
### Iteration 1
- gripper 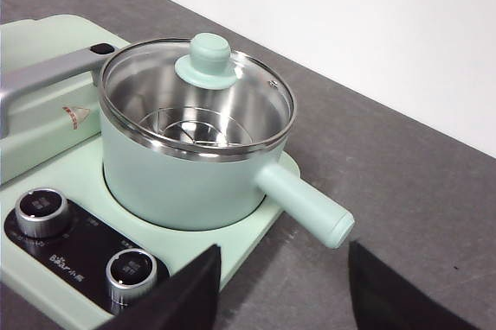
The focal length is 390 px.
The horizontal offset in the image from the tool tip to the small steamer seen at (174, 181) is 0.081m to the left.
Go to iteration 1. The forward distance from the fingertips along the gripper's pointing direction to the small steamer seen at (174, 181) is 0.158m.

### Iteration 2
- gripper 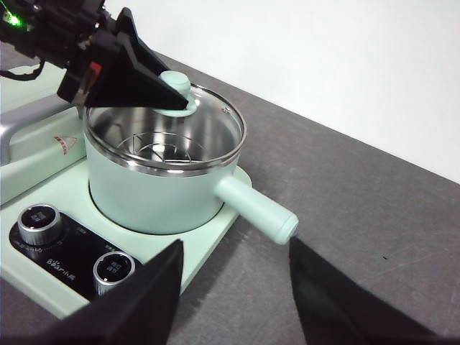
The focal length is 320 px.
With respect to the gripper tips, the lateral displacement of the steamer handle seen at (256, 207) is 0.019m to the right.
